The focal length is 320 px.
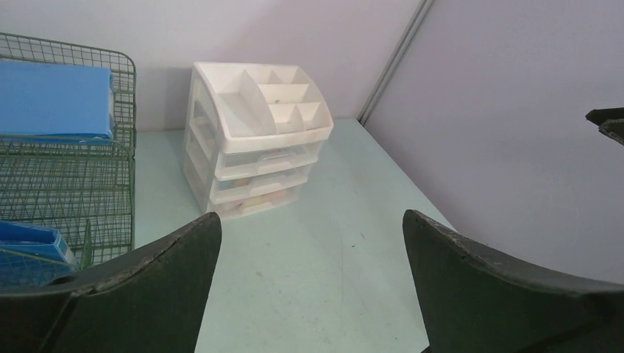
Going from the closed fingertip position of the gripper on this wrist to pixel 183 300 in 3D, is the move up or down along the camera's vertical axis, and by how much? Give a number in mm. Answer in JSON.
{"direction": "down", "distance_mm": 23}

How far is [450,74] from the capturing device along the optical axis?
911mm

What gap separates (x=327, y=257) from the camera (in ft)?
2.264

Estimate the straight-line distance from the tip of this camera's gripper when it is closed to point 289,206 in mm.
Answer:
610

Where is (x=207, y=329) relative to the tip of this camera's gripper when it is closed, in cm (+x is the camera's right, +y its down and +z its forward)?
(-17.1, 22.9, 36.0)

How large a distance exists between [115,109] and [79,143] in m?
0.277

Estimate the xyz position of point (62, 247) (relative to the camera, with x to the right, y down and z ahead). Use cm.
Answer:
(-31.4, 8.8, 39.3)

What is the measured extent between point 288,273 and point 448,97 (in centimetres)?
68.9

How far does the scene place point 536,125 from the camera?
2.523ft

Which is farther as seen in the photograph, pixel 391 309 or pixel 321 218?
pixel 321 218

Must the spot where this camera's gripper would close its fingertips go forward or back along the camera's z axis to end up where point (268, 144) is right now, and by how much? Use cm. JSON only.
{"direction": "forward", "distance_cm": 40.0}

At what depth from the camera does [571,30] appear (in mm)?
687

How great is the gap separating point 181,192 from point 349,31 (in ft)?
1.975

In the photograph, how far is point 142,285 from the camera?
0.081 m

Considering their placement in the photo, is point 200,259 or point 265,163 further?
point 265,163

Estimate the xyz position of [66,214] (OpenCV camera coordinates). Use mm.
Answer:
(-436, 65, 553)

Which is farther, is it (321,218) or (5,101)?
(321,218)

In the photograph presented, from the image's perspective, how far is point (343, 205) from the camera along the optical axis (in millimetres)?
824

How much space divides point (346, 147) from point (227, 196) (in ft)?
1.650

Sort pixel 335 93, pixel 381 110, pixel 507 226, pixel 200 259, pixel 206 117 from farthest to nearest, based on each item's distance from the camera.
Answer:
pixel 381 110, pixel 335 93, pixel 507 226, pixel 206 117, pixel 200 259

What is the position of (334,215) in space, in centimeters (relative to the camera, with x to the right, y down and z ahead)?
(5.2, 9.3, 78.7)

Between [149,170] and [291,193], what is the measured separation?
31.4 cm

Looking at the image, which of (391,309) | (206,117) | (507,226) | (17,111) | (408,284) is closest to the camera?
(17,111)

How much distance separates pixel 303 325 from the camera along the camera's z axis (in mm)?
571

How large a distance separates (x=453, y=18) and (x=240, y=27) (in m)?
0.593

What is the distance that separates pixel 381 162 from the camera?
102.4cm

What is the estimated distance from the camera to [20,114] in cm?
38.3
